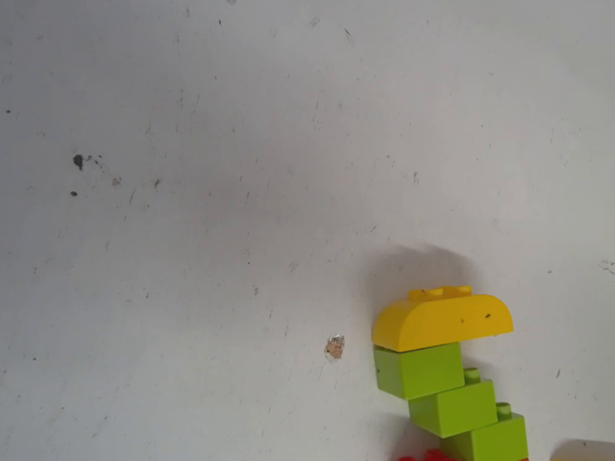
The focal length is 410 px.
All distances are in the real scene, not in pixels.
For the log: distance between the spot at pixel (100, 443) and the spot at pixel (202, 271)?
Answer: approx. 7.7 centimetres
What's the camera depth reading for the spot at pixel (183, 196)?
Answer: approx. 19.7 centimetres
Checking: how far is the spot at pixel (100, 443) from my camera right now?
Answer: approx. 17.0 centimetres
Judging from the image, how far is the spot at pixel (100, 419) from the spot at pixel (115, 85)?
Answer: approx. 13.4 centimetres
